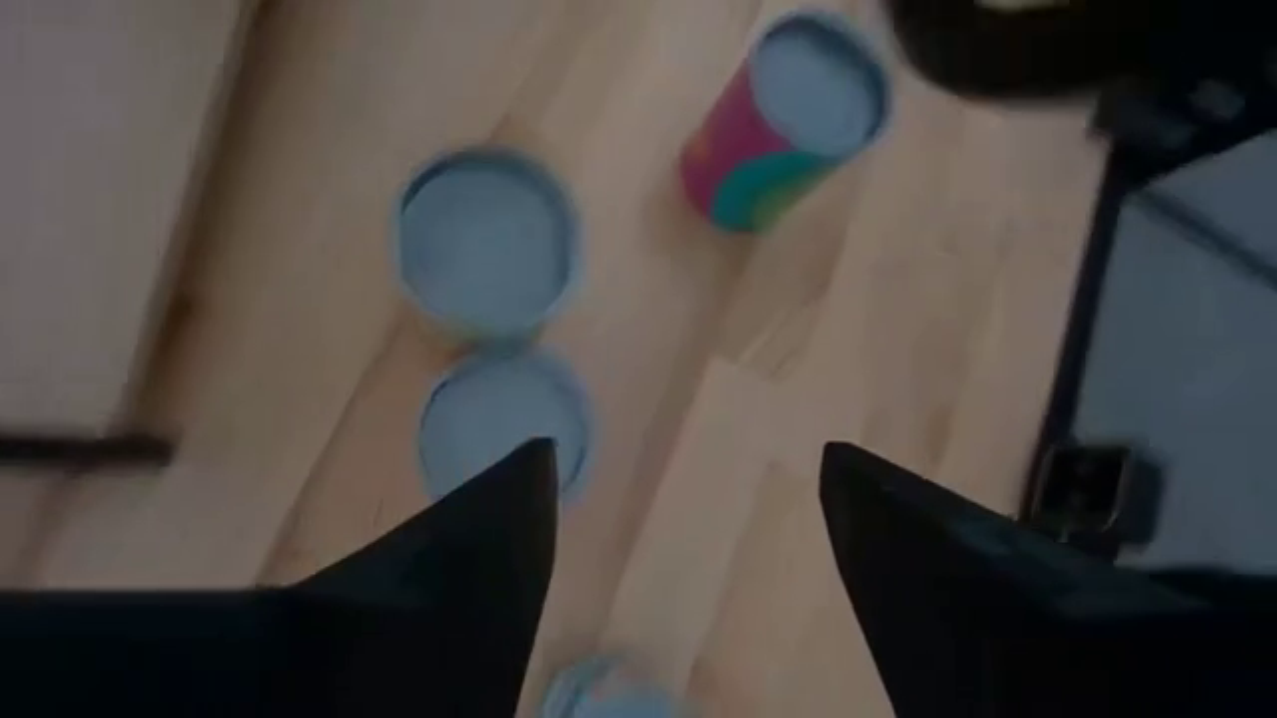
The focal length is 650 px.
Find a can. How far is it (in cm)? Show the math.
Position in the image: (795, 116)
Edge pixels: (687, 193), (866, 46)
Size in pixels = √((866 − 687)² + (193 − 46)²) = 232 px
Physical size ≈ 10.2 cm
Distance from the camera = focal length × physical size ÷ size in pixels = 650 × 10.2 ÷ 232 = 28.6 cm
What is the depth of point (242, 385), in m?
0.260
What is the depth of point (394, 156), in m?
0.292
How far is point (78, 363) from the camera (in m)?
0.208
